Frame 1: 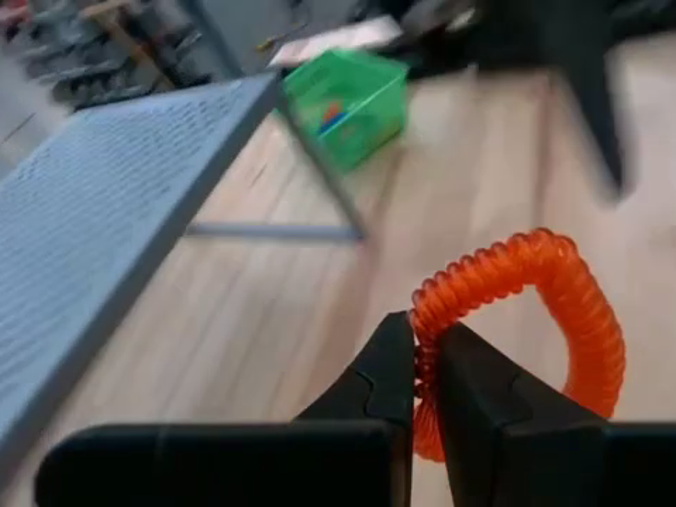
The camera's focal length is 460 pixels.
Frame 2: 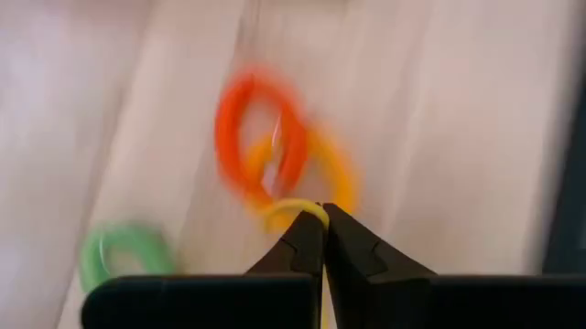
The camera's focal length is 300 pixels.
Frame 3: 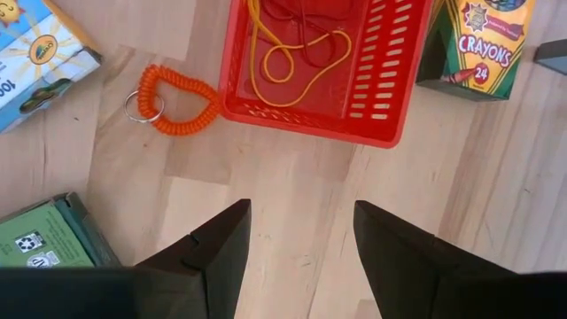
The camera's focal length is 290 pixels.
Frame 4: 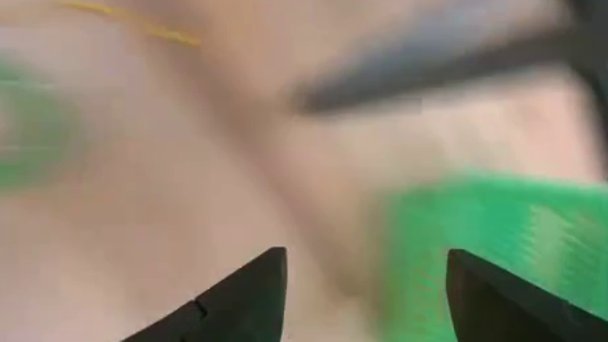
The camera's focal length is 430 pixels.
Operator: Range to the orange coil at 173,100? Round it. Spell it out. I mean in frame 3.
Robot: Eight inches
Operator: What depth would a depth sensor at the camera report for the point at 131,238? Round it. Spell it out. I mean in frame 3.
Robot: Eight inches
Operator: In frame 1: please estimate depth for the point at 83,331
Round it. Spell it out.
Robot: Eight inches
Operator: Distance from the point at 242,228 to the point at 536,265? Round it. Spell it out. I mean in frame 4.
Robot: Eight inches
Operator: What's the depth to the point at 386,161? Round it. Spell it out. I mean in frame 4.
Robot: Nine inches
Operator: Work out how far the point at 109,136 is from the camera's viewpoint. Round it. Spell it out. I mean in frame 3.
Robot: Seven inches
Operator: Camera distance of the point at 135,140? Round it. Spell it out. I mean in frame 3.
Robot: Eight inches
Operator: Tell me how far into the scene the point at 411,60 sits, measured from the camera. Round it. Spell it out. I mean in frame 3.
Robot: Seven inches
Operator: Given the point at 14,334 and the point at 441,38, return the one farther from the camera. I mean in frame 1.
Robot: The point at 441,38
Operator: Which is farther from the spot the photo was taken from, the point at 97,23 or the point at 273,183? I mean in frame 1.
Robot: The point at 97,23
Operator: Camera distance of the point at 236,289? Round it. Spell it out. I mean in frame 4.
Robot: Three inches
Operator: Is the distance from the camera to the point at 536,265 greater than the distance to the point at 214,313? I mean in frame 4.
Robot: Yes
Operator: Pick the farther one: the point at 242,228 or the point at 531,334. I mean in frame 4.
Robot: The point at 242,228
